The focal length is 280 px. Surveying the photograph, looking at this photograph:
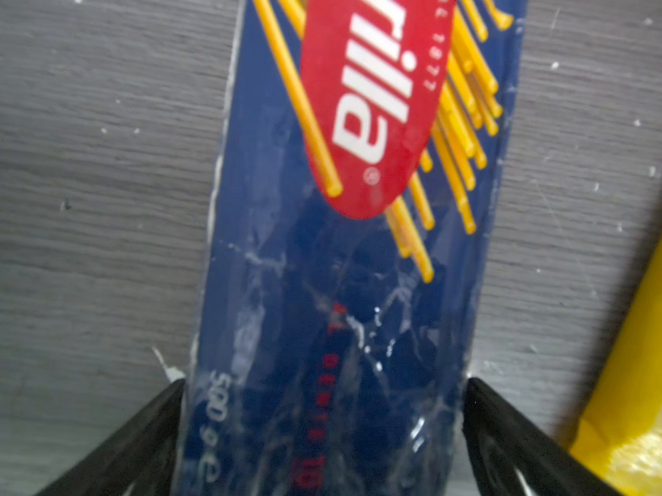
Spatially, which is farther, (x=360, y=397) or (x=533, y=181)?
(x=533, y=181)

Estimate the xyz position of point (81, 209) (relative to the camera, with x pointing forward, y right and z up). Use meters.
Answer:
(0.093, -0.086, 0.013)

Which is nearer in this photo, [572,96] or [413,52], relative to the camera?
[413,52]

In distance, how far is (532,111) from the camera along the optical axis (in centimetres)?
9.8

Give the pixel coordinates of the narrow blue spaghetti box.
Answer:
(346,257)

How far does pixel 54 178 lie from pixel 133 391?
0.074 m

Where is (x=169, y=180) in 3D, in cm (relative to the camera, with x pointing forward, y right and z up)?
(9.4, -5.6, 2.2)

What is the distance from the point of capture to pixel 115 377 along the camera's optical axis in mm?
97

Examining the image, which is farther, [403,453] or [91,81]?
[91,81]

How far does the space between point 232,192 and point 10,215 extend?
0.094 m

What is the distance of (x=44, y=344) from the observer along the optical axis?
9.5 cm

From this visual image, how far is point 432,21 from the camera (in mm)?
60

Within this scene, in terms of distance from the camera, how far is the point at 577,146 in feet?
0.328

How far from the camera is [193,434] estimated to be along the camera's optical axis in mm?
62

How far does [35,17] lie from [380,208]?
131mm

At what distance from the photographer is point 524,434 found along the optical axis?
0.225ft

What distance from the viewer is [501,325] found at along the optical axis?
0.336 ft

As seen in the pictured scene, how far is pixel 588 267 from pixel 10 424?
0.211 m
